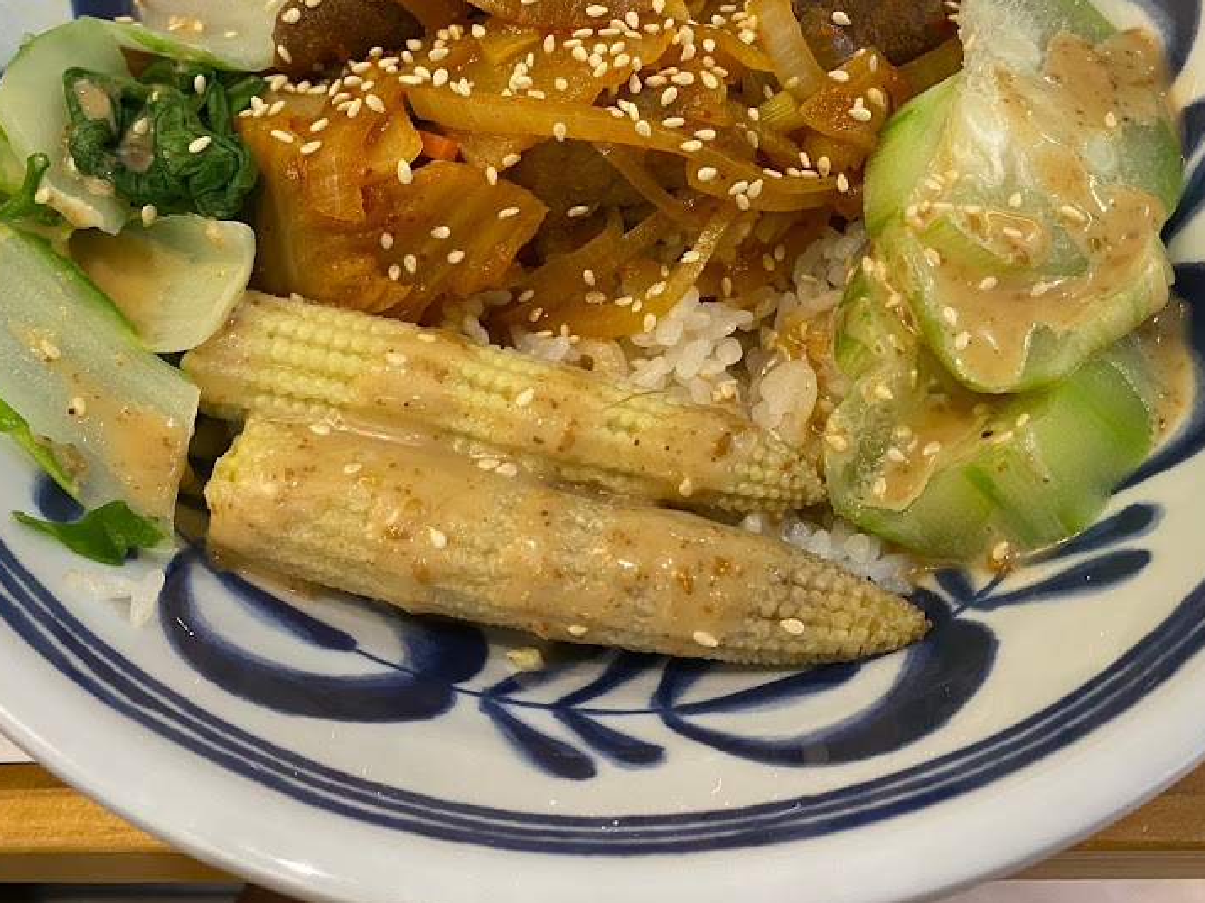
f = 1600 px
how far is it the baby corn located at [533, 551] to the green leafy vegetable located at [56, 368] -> About 6.7 centimetres
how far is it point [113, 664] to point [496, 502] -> About 4.9 centimetres
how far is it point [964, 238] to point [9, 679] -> About 13.0 centimetres
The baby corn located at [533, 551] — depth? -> About 19.8 centimetres
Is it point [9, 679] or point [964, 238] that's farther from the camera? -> Point [964, 238]
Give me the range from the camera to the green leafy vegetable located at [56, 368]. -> About 20.8 centimetres
